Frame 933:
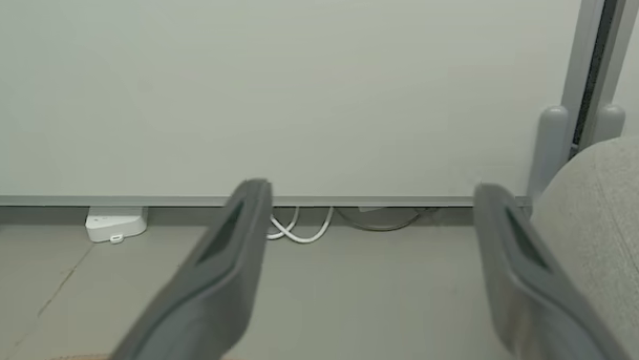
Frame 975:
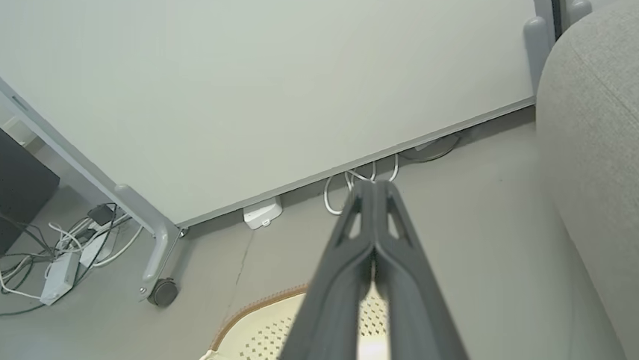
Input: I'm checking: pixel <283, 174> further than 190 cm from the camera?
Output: nope
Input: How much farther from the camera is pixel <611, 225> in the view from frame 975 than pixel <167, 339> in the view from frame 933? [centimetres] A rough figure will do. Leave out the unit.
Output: 19
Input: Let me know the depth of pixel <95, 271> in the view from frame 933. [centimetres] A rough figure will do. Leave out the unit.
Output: 85
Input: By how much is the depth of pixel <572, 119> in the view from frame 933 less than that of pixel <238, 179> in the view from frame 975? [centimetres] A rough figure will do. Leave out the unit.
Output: 19
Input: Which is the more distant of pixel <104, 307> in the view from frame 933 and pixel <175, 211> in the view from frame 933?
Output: pixel <175, 211> in the view from frame 933
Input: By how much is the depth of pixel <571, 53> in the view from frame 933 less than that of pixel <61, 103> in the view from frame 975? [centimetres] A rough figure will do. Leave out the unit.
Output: 14
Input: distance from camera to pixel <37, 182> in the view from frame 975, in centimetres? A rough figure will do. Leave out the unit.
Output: 196
